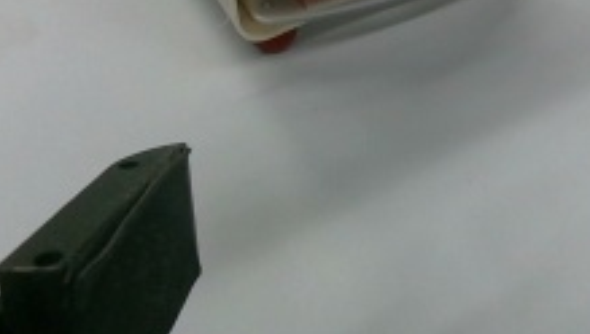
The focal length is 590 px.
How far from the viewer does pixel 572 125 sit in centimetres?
17.6

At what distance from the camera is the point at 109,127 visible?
0.188m

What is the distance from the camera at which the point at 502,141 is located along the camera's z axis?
0.174m

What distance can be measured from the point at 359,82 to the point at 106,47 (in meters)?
0.090

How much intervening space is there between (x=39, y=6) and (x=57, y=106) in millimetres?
57

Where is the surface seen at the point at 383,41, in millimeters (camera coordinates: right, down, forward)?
(32, -45, 207)

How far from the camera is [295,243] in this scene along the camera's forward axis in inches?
6.19

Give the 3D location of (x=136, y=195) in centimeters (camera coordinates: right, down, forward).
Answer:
(-2.1, 0.4, 8.1)

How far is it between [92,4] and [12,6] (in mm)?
29

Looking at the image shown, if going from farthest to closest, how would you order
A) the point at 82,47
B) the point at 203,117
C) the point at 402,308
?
the point at 82,47
the point at 203,117
the point at 402,308

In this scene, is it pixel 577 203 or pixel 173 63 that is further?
pixel 173 63

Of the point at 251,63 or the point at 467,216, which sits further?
the point at 251,63

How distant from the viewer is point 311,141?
179 mm

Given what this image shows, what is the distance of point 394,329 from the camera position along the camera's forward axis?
14.0 centimetres

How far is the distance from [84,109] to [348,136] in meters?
0.084

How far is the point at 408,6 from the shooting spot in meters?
0.219

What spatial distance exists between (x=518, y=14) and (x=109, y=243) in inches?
7.43

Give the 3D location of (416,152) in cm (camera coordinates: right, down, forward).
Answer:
(3.7, -0.5, 17.4)

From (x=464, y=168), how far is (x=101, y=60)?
12.8 centimetres

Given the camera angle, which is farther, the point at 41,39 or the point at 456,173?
the point at 41,39

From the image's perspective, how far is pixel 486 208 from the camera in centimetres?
15.9

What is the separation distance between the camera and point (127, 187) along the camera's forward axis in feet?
0.271

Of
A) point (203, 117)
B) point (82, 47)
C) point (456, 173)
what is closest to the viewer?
point (456, 173)
